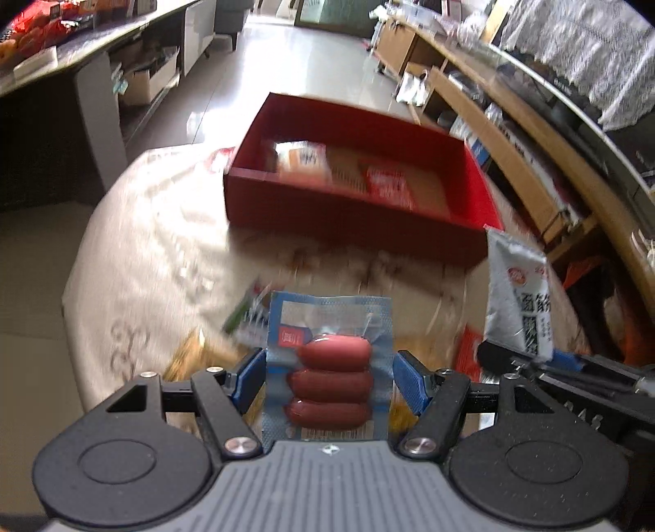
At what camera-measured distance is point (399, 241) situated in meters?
0.29

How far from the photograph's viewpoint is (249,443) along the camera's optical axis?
0.06 m

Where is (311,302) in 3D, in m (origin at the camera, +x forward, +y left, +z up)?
(0.151, 0.009, -0.009)

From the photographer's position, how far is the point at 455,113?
0.83 m

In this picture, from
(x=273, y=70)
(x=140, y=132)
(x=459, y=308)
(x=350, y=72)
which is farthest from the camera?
(x=350, y=72)

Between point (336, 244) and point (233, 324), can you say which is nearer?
point (233, 324)

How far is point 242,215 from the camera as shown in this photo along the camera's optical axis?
27.2cm

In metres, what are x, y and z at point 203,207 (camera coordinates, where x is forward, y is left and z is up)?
(0.290, 0.131, 0.080)

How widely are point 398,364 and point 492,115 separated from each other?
0.71m

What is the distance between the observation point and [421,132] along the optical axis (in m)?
0.36

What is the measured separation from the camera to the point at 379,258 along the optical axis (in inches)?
12.06

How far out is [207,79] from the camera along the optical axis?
0.98m

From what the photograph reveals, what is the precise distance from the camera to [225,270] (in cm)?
26.1

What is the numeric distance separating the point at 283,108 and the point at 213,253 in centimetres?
21.4

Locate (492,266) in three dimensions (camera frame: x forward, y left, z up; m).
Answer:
(0.166, -0.098, 0.011)

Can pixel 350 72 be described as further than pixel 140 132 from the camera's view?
Yes

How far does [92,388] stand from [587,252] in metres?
0.74

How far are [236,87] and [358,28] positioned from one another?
1.77m

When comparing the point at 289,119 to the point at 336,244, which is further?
the point at 289,119

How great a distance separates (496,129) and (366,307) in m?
0.63

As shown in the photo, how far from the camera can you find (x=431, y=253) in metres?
0.31

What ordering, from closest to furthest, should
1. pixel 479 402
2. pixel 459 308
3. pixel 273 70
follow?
1. pixel 479 402
2. pixel 459 308
3. pixel 273 70

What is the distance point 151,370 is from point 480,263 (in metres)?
0.34
